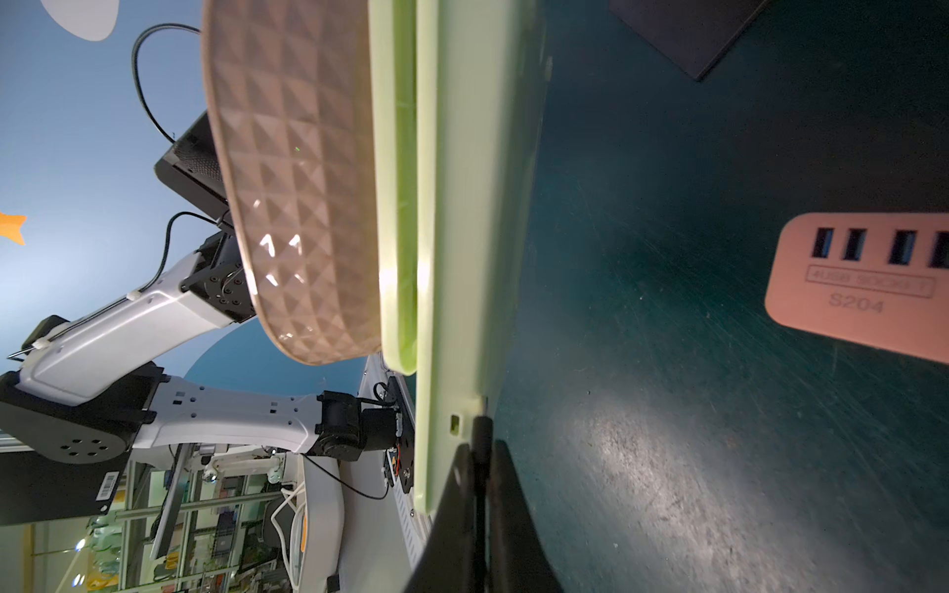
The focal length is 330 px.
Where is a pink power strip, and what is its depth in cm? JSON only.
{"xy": [858, 285], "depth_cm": 13.3}
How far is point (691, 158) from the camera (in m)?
0.226
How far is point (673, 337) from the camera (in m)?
0.218
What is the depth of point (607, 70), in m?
0.302
